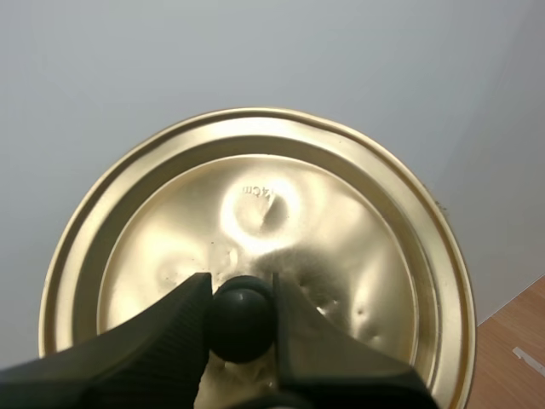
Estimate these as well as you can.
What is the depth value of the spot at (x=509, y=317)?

About 0.543 m.

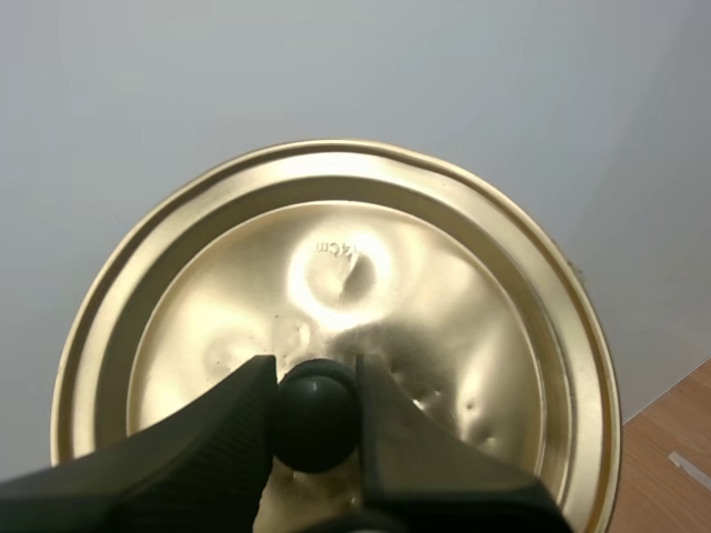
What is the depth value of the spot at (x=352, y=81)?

About 0.286 m.

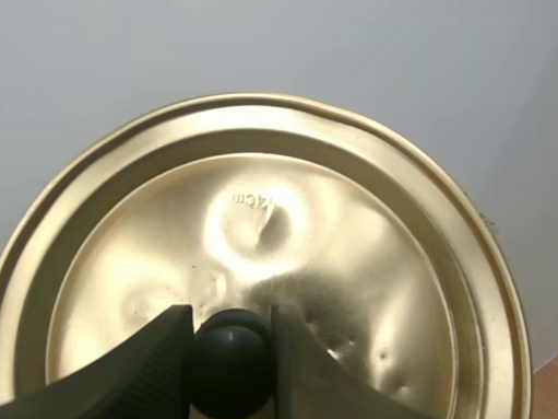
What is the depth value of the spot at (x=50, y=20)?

About 0.254 m.

